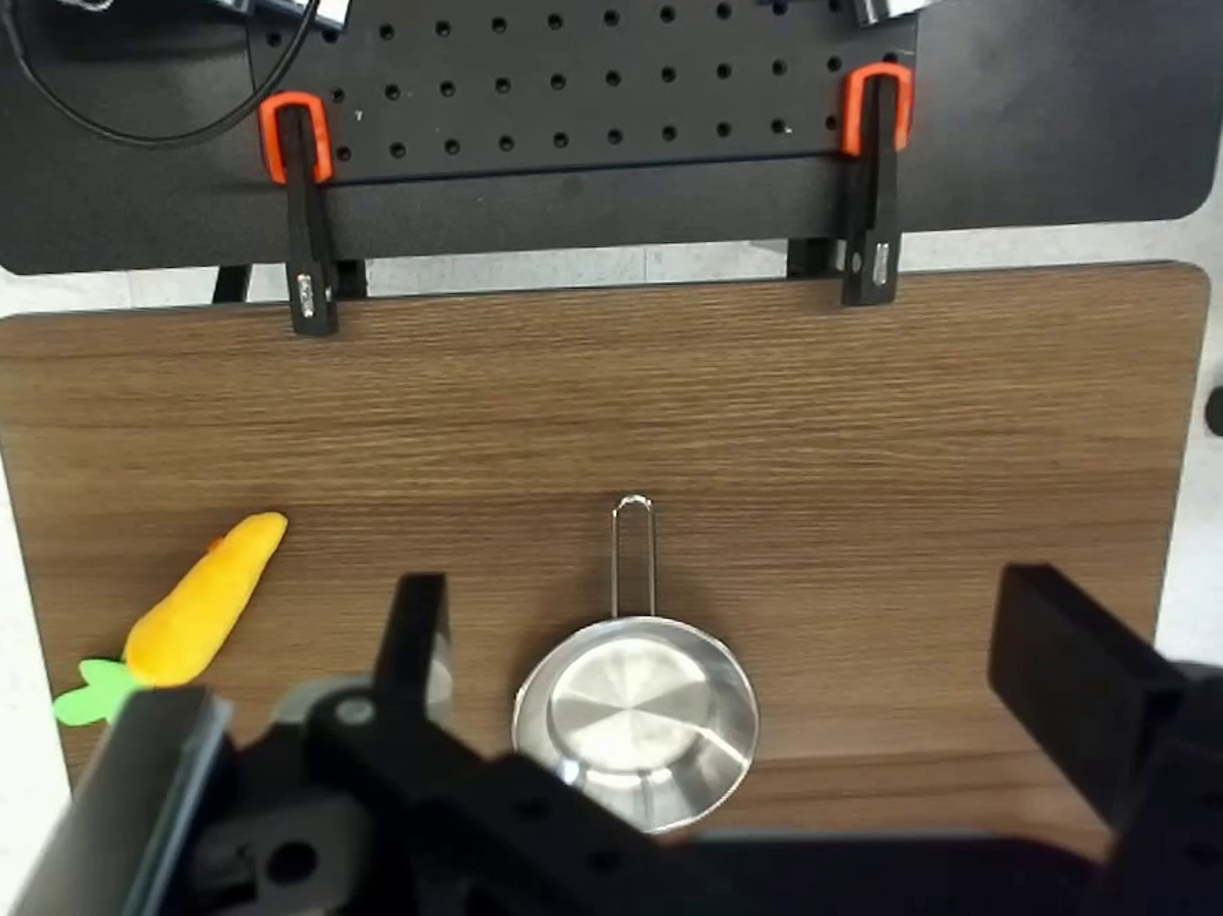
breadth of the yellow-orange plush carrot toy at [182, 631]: 1.3 inches
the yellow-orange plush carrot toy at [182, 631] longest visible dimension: 4.1 inches
